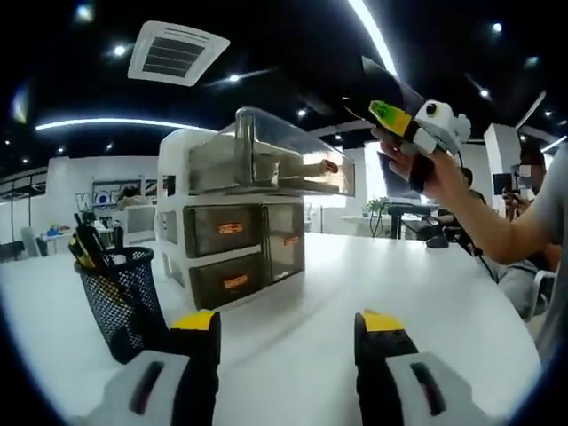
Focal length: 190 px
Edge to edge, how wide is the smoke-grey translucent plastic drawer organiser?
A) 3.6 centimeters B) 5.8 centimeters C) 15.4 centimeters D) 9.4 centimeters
B

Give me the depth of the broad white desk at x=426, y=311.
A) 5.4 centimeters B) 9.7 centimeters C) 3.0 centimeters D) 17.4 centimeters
D

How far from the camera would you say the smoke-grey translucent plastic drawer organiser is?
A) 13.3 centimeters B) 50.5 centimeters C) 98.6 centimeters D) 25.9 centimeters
D

